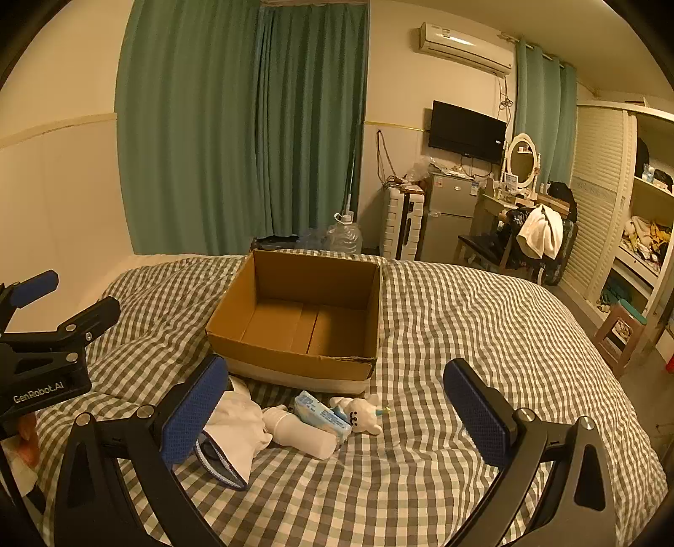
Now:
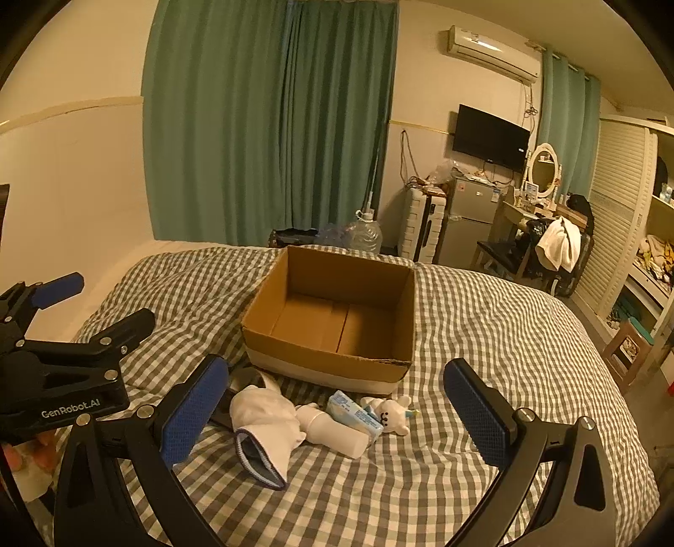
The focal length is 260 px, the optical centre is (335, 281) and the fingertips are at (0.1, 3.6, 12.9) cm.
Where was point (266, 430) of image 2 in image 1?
[226, 432]
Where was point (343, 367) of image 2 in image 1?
[309, 368]
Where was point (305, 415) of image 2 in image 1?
[272, 416]
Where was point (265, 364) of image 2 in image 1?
[233, 368]
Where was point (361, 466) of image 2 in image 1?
[327, 467]
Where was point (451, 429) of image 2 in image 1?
[426, 426]
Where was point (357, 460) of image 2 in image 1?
[324, 461]
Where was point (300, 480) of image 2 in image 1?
[262, 481]
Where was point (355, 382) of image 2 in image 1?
[323, 382]
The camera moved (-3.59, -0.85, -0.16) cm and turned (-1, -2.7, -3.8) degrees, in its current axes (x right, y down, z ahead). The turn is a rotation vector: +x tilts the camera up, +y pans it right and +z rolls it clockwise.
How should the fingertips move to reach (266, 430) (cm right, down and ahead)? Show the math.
Match in image 1: (226, 432)
Lens distortion: too large to triangulate
Depth by eye ≈ 19.7 cm
Right of the camera ≈ -6.2 cm
Down from the camera ≈ 13.3 cm
From the fingertips = (right, down, depth) − fingertips = (-6.2, 13.3, 19.7) − (0.1, 3.6, 12.9) = (-6.3, 9.7, 6.8) cm
If I closed now, would that point be between the fingertips? no
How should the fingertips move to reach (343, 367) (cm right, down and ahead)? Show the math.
Match in image 1: (309, 368)
Lens distortion: too large to triangulate
Depth by eye ≈ 30.7 cm
Right of the camera ≈ 1.0 cm
Down from the camera ≈ 10.7 cm
From the fingertips = (right, down, depth) − fingertips = (1.0, 10.7, 30.7) − (0.1, 3.6, 12.9) = (0.9, 7.1, 17.8) cm
If I closed now, would that point be between the fingertips? no
